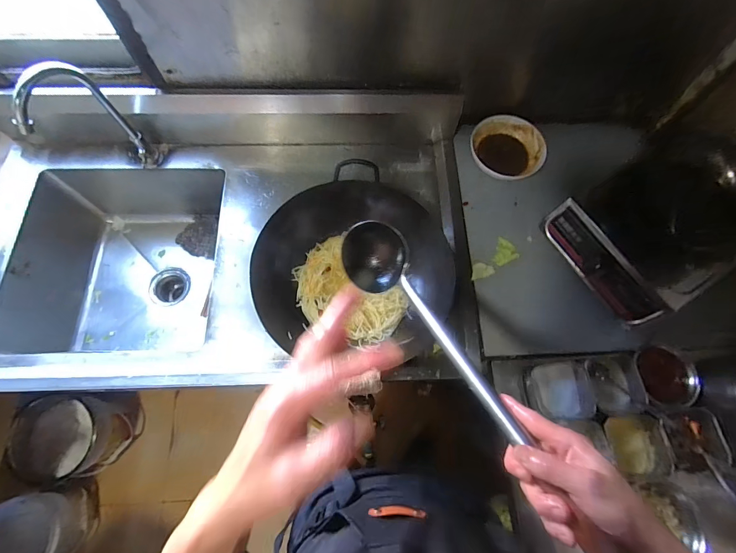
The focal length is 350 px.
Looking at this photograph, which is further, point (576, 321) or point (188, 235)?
point (188, 235)

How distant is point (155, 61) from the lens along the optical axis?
736 millimetres

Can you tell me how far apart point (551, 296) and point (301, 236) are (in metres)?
0.58

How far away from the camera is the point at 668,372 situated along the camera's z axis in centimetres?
70.7

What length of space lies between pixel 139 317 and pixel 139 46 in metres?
0.78

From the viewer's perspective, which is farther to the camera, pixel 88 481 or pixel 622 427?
pixel 88 481

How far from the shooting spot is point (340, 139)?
925 millimetres

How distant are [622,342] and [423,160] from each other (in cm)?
61.3

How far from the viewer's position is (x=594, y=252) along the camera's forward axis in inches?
29.64

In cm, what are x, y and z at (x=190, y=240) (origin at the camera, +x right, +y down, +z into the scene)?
(-53.9, -11.0, 107.4)

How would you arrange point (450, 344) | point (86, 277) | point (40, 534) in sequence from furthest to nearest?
point (40, 534)
point (86, 277)
point (450, 344)

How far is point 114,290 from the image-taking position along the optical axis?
108.0cm

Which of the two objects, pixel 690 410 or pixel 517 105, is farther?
pixel 517 105

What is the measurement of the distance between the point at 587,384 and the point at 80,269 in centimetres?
132.3

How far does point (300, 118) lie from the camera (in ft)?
2.97

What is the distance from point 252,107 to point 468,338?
0.77 metres

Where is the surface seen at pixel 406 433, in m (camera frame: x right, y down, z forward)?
(0.154, 0.629, 1.418)

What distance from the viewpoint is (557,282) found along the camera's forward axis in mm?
813

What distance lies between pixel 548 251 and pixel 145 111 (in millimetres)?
1011

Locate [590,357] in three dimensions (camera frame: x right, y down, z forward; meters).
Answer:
(0.467, 0.169, 0.743)

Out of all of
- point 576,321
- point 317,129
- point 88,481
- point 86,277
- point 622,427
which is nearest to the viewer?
point 622,427

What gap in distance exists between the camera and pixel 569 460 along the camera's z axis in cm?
34.8

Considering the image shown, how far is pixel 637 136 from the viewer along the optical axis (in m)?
0.97
